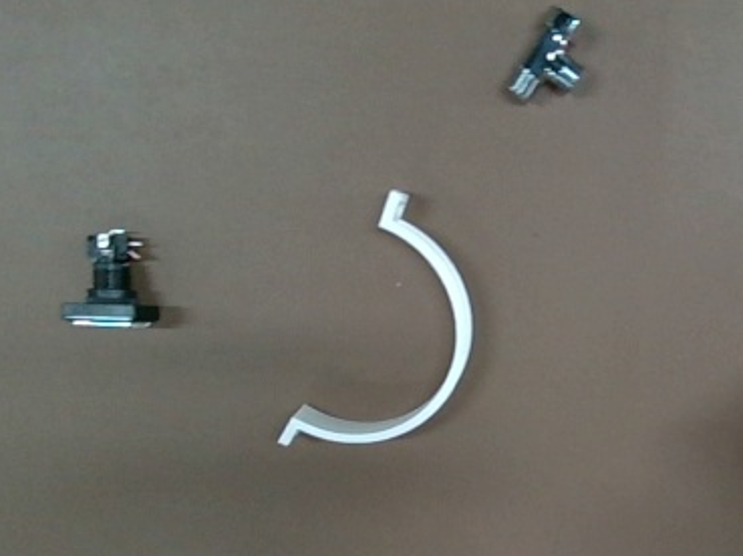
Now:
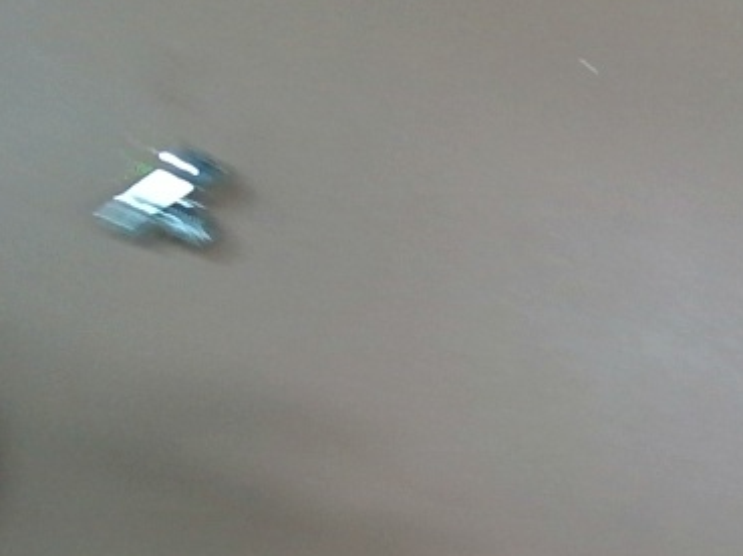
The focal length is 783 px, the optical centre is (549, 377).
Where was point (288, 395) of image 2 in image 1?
[670, 183]
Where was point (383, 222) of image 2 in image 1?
[705, 17]
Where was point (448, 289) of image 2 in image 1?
out of view
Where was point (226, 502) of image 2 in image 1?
[647, 279]
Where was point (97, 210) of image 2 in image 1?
[491, 86]
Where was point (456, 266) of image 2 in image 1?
out of view
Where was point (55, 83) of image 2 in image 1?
out of view
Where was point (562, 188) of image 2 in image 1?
out of view
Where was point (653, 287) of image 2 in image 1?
out of view
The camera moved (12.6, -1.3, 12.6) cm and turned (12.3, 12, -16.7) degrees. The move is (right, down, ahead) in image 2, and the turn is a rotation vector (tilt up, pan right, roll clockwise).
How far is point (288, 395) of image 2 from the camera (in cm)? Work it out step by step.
Match in image 1: (670, 183)
Lens distortion: small
Without the rotation = (670, 183) rotated by (-12.3, -12, 16.7) degrees = (530, 372)
Parallax in x = 530 - 288 = 242 px
Pixels from centre = 530 - 549 = -19 px
Depth = (focal length * move right - pixels from centre * move ahead) / parallax = (783 * 12.6 - (-19) * 12.6) / 242 = (9865.8 - (-239.4)) / 242 = 10105.2 / 242 = 41.8 cm
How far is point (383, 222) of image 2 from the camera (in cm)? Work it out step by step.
Match in image 1: (705, 17)
Lens distortion: small
Without the rotation = (705, 17) rotated by (-12.3, -12, 16.7) degrees = (600, 241)
Parallax in x = 600 - 383 = 217 px
Pixels from centre = 600 - 549 = 51 px
Depth = (focal length * move right - pixels from centre * move ahead) / parallax = (783 * 12.6 - 51 * 12.6) / 217 = (9865.8 - 642.6) / 217 = 9223.2 / 217 = 42.5 cm
